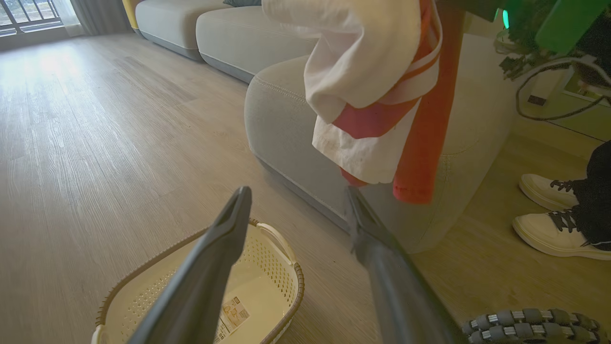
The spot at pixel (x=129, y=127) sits 1.02m from the camera.
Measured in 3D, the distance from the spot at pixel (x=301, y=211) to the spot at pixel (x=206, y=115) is 0.72m.
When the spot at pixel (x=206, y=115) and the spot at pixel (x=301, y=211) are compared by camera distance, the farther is the spot at pixel (x=206, y=115).
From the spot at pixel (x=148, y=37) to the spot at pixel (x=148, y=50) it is 0.21m.
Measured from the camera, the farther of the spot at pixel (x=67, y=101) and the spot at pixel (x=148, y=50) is the spot at pixel (x=148, y=50).
